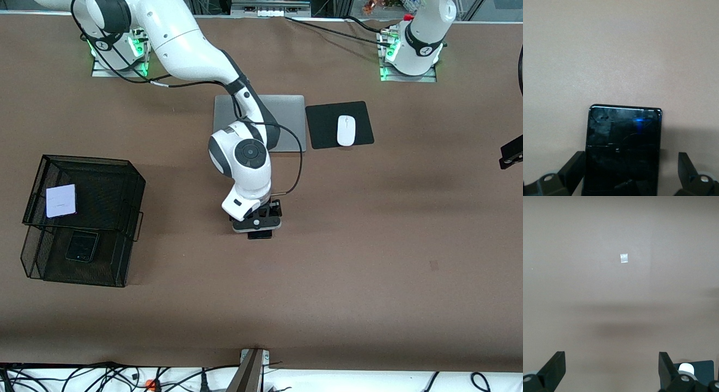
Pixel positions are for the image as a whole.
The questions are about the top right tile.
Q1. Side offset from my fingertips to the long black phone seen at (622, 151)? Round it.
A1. left by 1 centimetre

